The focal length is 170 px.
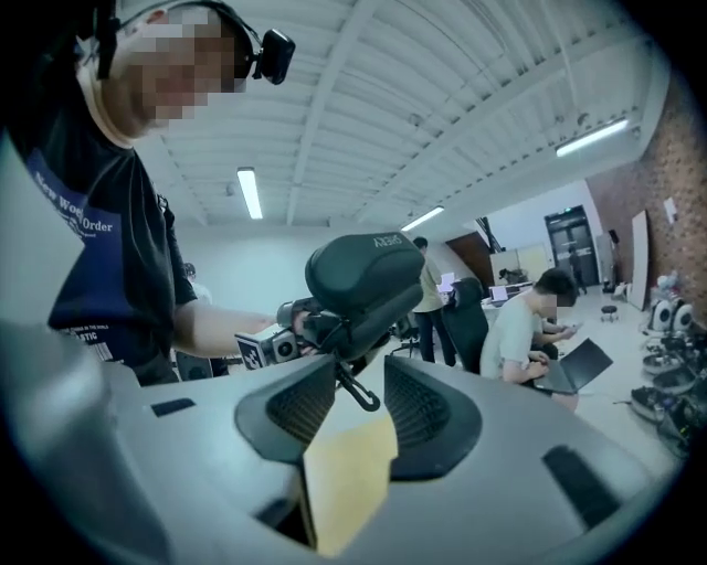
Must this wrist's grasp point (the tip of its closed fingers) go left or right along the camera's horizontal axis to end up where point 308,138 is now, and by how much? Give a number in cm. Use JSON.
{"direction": "left", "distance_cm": 48.8}

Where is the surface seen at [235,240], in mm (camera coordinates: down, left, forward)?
(-740, 2452, 2913)

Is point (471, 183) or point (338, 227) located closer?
point (471, 183)

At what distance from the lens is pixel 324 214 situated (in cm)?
361.7

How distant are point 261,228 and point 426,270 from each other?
3.27 m

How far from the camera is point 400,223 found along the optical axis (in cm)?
455.7

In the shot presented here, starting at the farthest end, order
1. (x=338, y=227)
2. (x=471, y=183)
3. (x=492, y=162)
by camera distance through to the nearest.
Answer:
(x=338, y=227), (x=471, y=183), (x=492, y=162)

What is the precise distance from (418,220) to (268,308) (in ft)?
11.64

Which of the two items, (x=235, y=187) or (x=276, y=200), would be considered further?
(x=276, y=200)

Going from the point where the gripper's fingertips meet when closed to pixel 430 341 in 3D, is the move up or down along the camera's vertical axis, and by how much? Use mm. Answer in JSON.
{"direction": "down", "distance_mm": 800}

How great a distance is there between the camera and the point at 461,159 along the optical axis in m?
2.01

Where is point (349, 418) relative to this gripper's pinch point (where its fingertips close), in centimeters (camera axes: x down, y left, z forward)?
(138.8, 6.0, 126.4)

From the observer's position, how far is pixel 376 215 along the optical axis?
3.93 m

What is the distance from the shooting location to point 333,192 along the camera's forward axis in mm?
2823

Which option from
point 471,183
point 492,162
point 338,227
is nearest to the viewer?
point 492,162

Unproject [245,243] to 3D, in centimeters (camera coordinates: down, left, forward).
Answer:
(-67.2, 224.8, 298.7)

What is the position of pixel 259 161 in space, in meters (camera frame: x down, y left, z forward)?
(-1.539, 1.302, 1.776)

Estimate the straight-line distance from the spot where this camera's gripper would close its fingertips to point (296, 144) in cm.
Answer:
238.4

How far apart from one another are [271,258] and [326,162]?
6.909ft

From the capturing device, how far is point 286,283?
124.69 inches

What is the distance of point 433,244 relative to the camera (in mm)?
4920

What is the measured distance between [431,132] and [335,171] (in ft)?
4.76

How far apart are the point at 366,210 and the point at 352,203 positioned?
0.33 m

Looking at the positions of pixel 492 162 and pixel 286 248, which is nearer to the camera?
pixel 492 162

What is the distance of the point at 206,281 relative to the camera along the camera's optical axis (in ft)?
8.24

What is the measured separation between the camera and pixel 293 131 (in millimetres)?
1459

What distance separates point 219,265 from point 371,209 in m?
3.26
